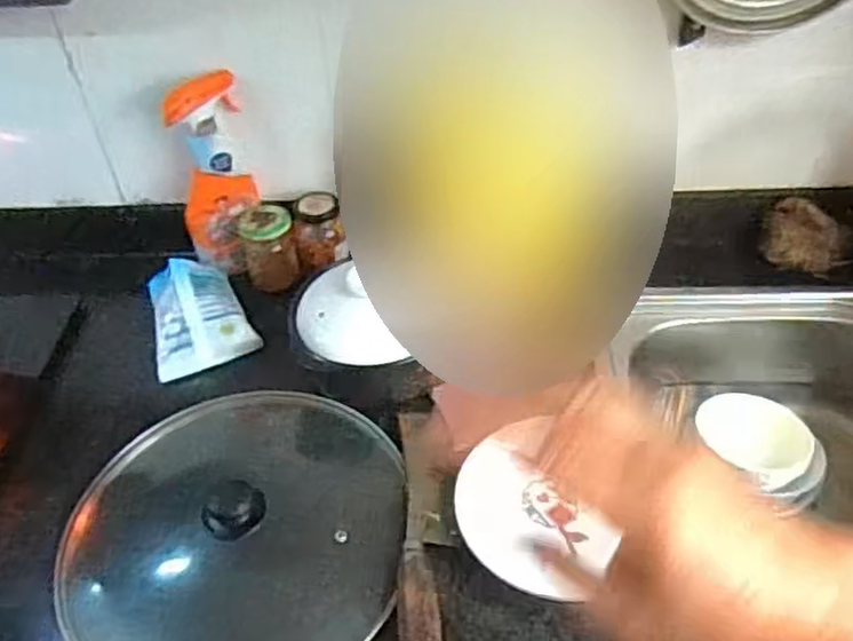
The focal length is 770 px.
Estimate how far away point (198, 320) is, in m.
0.92
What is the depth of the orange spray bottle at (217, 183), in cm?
94.1
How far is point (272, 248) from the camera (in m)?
0.94
